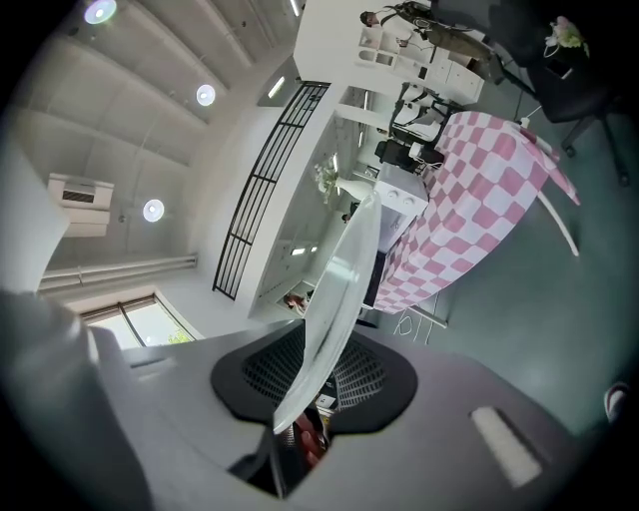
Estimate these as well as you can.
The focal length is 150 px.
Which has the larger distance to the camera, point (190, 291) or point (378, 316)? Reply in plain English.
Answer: Of point (190, 291) and point (378, 316), the one farther from the camera is point (190, 291).
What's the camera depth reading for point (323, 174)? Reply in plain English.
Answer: From where the picture was taken, point (323, 174) is about 0.77 meters away.
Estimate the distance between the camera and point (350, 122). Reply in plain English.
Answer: By my estimate, point (350, 122) is 3.45 meters from the camera.
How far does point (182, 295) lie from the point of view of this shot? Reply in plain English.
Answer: The distance from the camera to point (182, 295) is 2.73 meters.
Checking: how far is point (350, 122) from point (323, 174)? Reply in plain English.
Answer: distance from point (350, 122) to point (323, 174) is roughly 4.26 meters
